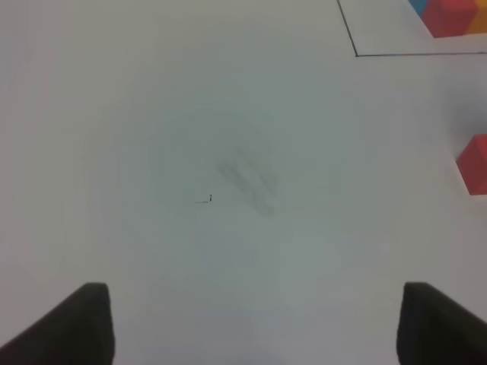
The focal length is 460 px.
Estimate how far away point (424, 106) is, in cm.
47.4
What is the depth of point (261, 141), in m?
0.439
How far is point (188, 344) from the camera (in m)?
0.330
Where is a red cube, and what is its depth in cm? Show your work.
Location: (475, 163)
Edge pixels: (471, 139), (471, 195)
Apparent span = 195 - 139 = 56 px
Actual span ≈ 5.0 cm
Distance from the camera = focal length × actual span / apparent span = 460 × 5.0 / 56 = 41.1 cm
